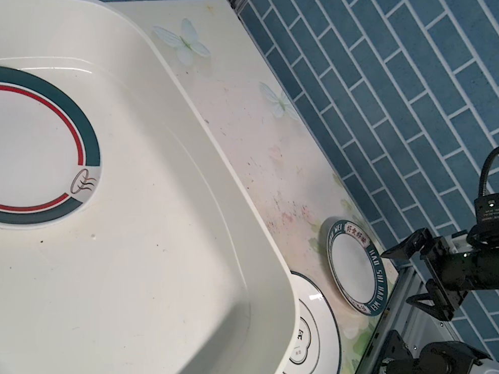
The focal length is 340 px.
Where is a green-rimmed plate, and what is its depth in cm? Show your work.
Pixel: (1, 139)
Endpoints: (2, 66), (2, 227)
Size in pixels = 227 - 66 = 161 px
True size ≈ 17.0 cm
Depth = focal length × true size / size in pixels = 340 × 17.0 / 161 = 35.9 cm
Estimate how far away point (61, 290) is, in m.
0.348
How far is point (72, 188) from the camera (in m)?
0.373
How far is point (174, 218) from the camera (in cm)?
46.0
